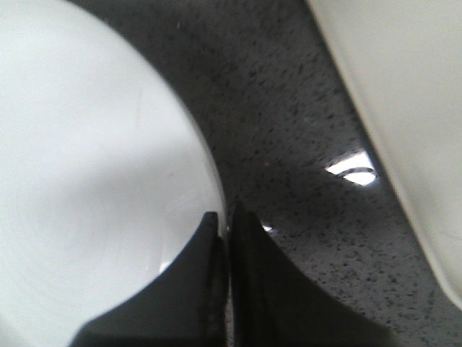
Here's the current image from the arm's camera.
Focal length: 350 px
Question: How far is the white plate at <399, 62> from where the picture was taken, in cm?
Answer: Around 14.8 centimetres.

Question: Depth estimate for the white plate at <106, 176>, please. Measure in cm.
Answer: The camera is 15.6 centimetres from the white plate at <106, 176>.

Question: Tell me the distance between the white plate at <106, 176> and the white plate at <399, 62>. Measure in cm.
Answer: Just about 13.4 centimetres.

